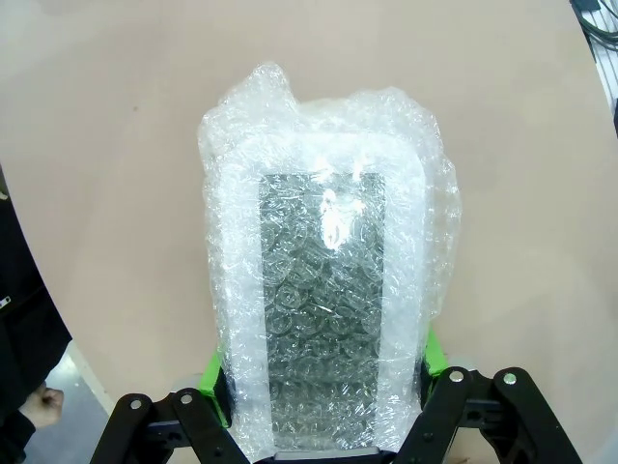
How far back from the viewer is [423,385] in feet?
0.365

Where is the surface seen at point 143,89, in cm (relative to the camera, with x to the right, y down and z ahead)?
(-13.4, -11.8, 24.4)

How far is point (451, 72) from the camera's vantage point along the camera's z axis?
239 millimetres

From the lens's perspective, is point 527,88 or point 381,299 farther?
point 527,88

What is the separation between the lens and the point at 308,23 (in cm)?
23.3

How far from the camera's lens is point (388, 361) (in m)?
0.111

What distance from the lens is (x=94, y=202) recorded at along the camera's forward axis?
0.866ft

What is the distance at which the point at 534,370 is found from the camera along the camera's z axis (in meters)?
0.297

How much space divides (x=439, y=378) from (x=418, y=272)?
0.114 ft

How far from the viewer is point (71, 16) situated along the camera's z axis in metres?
0.226

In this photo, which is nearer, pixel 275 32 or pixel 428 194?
pixel 428 194

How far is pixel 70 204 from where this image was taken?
26.4 cm

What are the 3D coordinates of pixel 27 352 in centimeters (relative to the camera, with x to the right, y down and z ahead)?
(-41.7, 17.3, 37.5)

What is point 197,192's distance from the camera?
261 millimetres

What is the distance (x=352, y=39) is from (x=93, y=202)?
0.254 meters

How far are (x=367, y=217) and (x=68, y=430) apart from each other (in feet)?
7.531

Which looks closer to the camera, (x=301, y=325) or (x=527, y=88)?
(x=301, y=325)

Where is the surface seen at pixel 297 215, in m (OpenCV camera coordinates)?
(-0.003, -0.006, 0.105)

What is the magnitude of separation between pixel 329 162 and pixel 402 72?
0.600 ft

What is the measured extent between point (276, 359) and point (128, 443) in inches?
2.18

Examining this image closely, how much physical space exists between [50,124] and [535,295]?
0.481m
